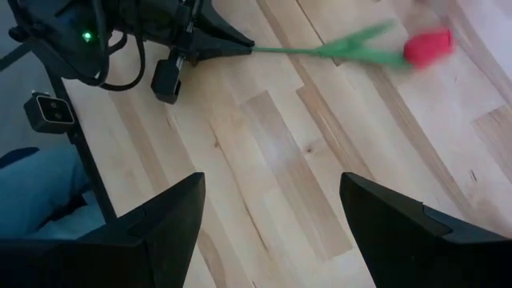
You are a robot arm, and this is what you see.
The camera is separated from the bud at 426,45 by 11 in.
